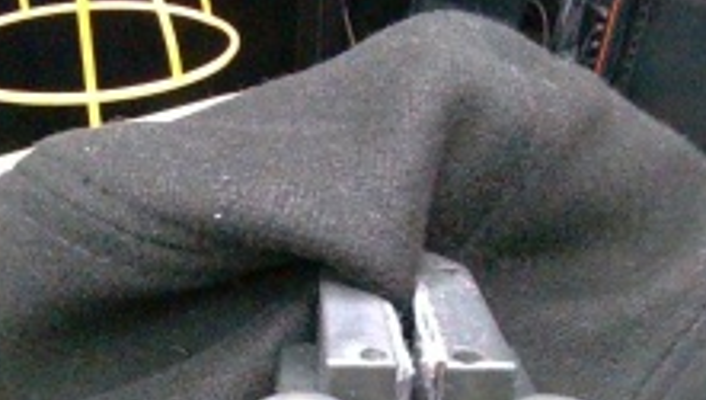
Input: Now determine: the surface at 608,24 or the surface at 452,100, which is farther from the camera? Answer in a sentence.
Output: The surface at 608,24 is deeper.
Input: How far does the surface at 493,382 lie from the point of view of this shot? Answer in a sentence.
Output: I'd say 7.6 centimeters.
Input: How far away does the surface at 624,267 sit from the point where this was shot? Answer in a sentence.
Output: The depth is 12.4 centimeters.
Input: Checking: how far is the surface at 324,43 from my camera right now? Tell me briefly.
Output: 164.4 centimeters or so.
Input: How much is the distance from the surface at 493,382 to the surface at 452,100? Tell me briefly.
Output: Estimated: 4.3 centimeters.
